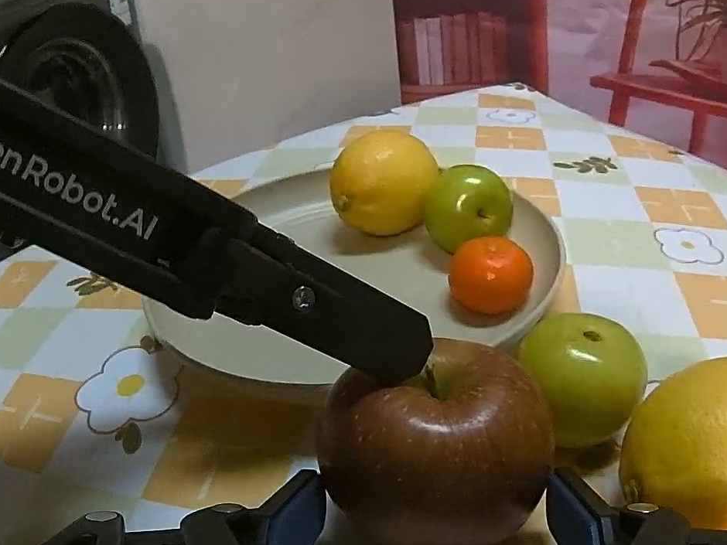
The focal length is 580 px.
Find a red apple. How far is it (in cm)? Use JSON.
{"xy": [436, 451], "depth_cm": 12.0}
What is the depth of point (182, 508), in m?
0.19
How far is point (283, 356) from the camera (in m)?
0.23
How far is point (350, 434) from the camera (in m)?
0.12
